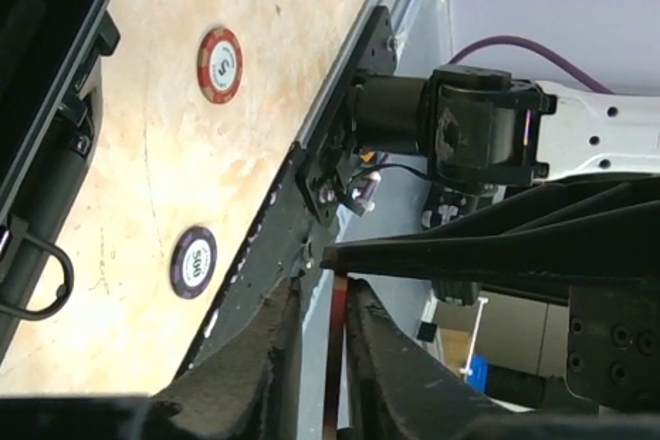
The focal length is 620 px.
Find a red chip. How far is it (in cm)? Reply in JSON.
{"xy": [217, 64], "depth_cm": 32.4}
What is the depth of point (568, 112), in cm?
42.0
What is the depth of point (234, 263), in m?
0.382
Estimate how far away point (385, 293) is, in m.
0.689
